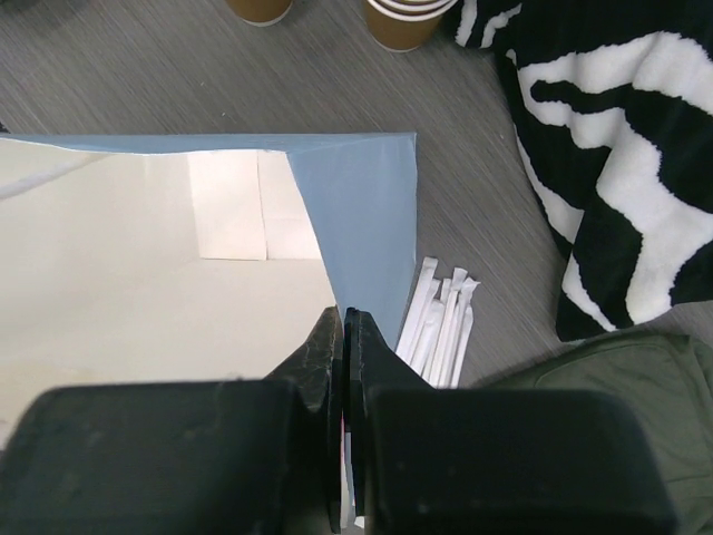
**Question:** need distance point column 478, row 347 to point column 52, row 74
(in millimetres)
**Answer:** 484mm.

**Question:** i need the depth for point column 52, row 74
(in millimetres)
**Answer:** 408mm.

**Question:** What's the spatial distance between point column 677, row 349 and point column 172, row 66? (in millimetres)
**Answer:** 541mm.

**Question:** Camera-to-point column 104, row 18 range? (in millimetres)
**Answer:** 406mm.

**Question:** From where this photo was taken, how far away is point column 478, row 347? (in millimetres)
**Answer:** 428mm.

